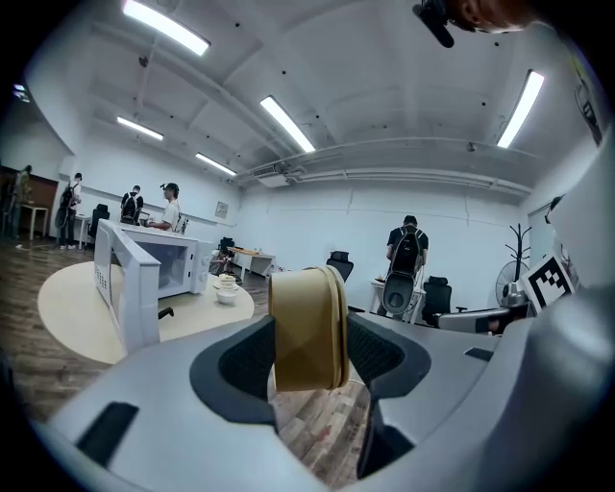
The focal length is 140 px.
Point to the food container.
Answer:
(306, 331)

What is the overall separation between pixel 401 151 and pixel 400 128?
478mm

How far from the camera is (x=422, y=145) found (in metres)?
2.03

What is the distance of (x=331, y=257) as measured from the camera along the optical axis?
235.7 cm

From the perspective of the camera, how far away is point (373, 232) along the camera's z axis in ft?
9.19

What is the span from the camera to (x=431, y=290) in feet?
6.04

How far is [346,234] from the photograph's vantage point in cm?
307.6

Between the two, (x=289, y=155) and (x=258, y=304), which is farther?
(x=289, y=155)

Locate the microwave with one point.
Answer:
[144, 269]

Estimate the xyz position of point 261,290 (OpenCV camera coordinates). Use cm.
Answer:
(-100.2, 100.2, 290.2)

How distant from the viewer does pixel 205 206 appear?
13.606ft

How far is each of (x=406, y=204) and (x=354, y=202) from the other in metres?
1.12

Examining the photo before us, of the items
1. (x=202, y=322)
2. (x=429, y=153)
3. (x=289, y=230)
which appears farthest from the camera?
(x=289, y=230)

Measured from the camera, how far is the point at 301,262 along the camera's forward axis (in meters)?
3.50

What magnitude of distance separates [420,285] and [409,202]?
1634 mm

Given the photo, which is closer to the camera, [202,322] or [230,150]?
[202,322]

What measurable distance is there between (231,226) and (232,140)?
3102mm

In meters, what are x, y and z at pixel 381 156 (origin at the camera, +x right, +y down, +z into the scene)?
(1.610, -1.937, 2.716)

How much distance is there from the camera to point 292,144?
9.998 ft
